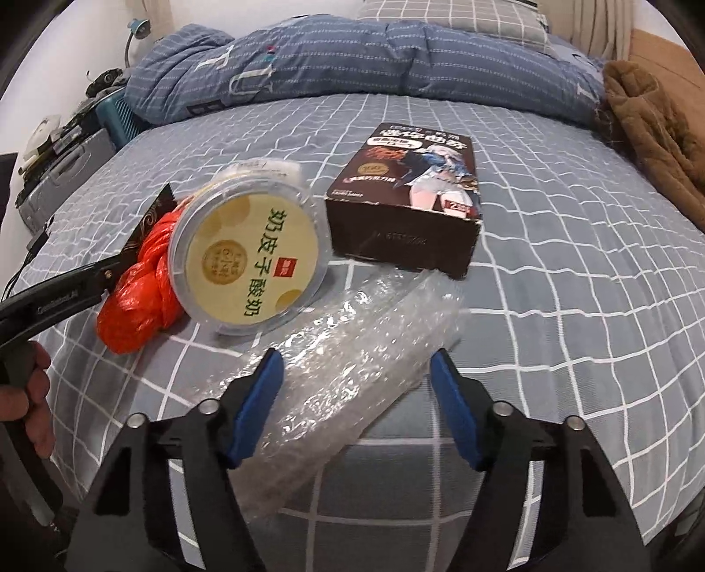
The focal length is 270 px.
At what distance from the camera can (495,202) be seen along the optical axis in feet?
0.721

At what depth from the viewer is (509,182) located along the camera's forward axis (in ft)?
0.802

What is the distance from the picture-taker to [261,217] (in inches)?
4.60

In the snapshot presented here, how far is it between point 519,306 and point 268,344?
0.507 feet

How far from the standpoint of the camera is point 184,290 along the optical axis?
0.363ft

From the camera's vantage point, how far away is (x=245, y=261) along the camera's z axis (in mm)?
123

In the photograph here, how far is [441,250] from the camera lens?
0.492 ft

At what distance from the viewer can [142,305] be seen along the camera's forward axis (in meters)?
0.124

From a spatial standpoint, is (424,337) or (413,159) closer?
(424,337)

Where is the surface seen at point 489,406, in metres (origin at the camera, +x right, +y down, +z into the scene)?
(0.042, 0.038, 0.074)

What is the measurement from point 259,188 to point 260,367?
76mm

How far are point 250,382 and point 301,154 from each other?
0.297m

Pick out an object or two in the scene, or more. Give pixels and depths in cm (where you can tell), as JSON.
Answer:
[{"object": "brown fluffy coat", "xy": [652, 128]}, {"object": "clear lid", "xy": [251, 260]}, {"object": "rolled blue quilt", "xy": [331, 62], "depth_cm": 48.4}, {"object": "clear bubble-wrap sleeve", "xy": [353, 352]}]

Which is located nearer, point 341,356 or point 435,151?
point 341,356

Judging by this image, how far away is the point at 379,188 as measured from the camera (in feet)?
0.490

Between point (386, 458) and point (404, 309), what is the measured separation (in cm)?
7.2

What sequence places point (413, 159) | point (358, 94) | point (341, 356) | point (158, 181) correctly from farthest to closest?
point (358, 94)
point (158, 181)
point (413, 159)
point (341, 356)

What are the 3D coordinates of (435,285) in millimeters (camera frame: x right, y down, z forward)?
(42, -1, 148)
